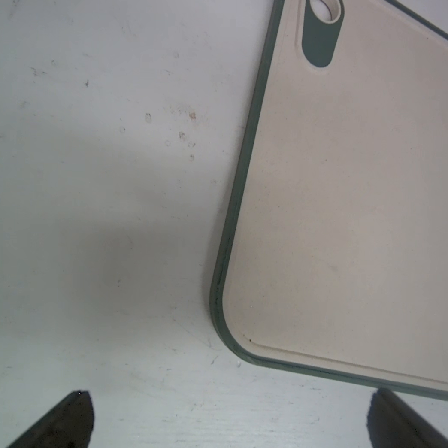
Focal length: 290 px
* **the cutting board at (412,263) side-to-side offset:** right by 13.6 centimetres
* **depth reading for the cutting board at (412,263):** 21.8 centimetres
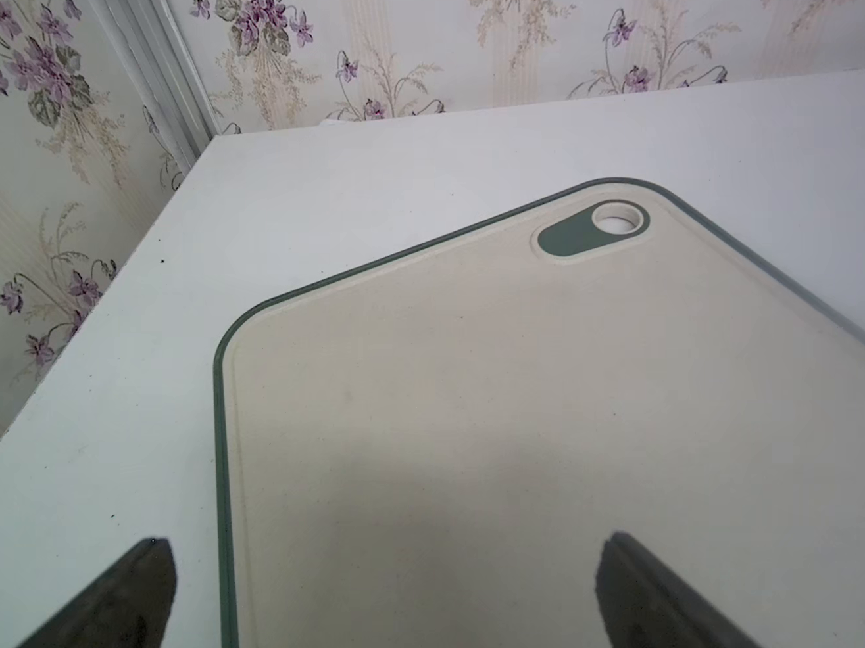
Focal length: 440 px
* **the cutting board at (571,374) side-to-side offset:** right by 8.6 centimetres
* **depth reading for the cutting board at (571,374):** 20.8 centimetres
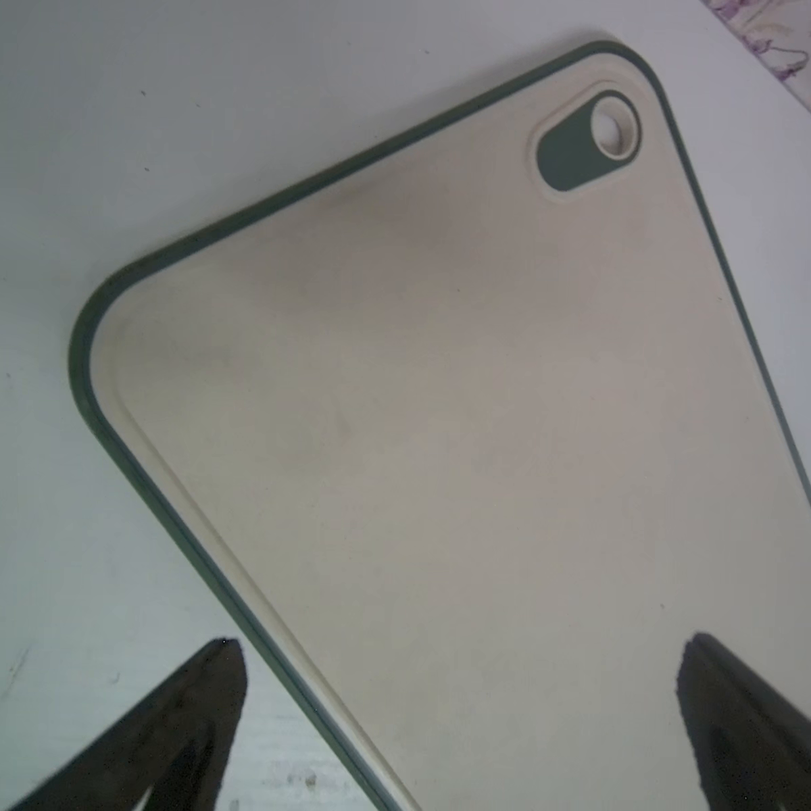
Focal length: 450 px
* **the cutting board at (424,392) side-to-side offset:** left by 1.8 centimetres
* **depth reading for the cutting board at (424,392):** 19.5 centimetres
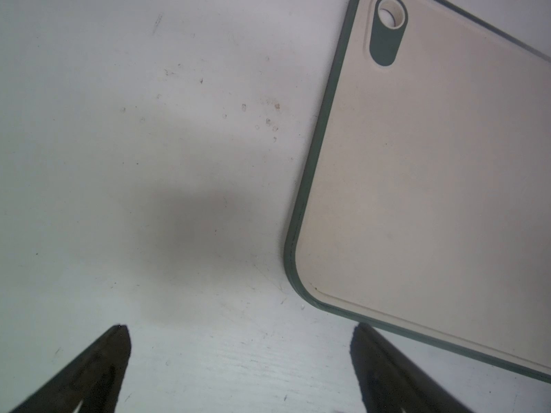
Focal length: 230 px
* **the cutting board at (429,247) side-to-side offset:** right by 15.4 centimetres
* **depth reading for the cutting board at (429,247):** 19.0 centimetres
